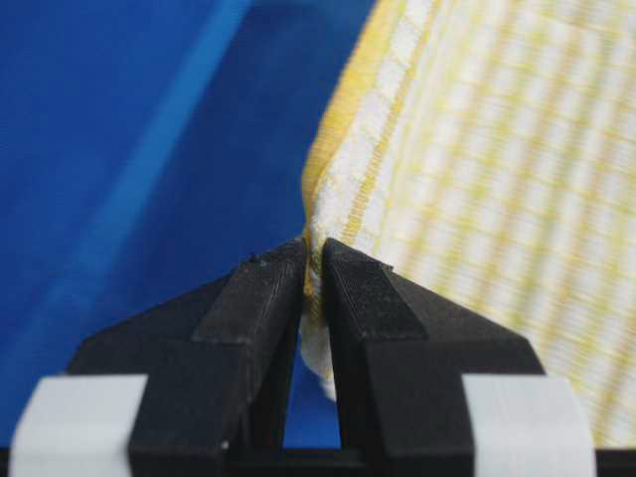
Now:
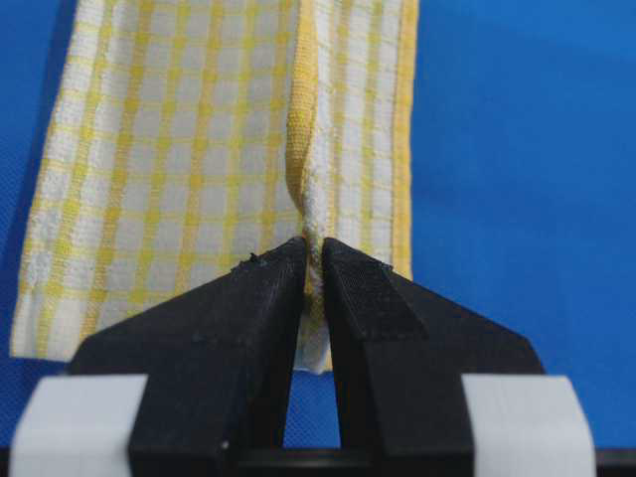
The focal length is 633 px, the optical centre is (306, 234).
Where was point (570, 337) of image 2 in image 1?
on the gripper
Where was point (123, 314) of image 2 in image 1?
moved
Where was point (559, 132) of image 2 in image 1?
out of view
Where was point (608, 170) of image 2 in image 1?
out of view
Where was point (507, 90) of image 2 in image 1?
out of view
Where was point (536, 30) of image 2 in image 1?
out of view
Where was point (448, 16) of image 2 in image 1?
out of view
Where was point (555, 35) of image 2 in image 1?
out of view
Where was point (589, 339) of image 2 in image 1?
on the gripper
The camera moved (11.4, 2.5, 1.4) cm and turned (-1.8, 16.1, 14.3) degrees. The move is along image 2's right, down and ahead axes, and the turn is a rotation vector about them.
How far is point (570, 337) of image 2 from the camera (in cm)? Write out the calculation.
In image 1: it moves with the camera, so can't triangulate
Estimated depth ≈ 9.5 cm
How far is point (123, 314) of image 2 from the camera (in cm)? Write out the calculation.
In image 1: it moved, so can't triangulate
Estimated depth ≈ 11.8 cm
